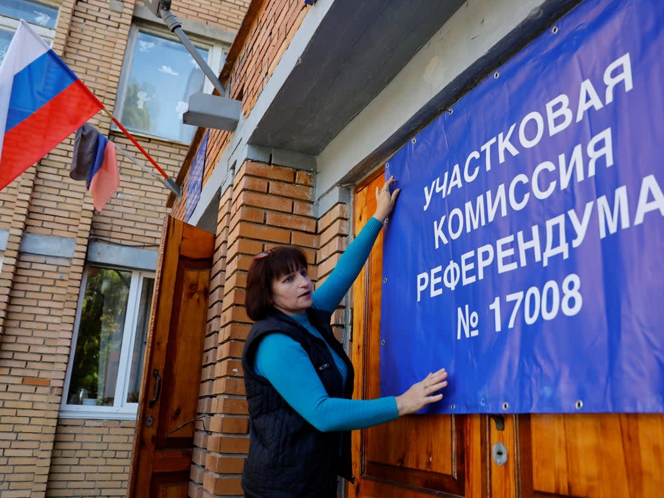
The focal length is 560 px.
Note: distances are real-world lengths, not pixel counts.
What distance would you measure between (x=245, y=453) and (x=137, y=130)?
5.60 meters

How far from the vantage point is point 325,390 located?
1.81 m

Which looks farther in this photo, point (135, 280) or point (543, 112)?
point (135, 280)

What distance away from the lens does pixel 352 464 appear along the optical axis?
2.44 m

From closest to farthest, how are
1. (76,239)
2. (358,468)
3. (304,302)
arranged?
1. (304,302)
2. (358,468)
3. (76,239)

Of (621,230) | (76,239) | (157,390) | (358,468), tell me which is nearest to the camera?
(621,230)

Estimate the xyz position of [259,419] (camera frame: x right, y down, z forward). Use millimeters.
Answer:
(-240, 563, 1861)

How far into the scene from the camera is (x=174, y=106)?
7.59 meters

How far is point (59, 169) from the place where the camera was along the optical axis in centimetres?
652

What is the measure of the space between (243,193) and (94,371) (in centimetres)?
430

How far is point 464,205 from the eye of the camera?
6.03 ft

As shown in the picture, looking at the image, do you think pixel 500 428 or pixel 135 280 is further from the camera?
pixel 135 280

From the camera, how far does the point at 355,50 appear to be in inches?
90.2

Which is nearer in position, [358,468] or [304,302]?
[304,302]

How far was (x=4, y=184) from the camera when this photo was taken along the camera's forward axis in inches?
153

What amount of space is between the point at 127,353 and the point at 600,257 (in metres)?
6.10

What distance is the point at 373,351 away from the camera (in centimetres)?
243

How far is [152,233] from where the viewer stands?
679 centimetres

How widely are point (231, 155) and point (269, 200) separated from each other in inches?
24.2

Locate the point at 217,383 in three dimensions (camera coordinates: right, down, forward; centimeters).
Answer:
(-60, 71, 297)

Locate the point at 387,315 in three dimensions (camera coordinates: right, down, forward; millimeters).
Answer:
(223, 269, 2269)

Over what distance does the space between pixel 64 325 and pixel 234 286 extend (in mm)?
3972

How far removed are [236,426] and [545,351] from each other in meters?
1.81
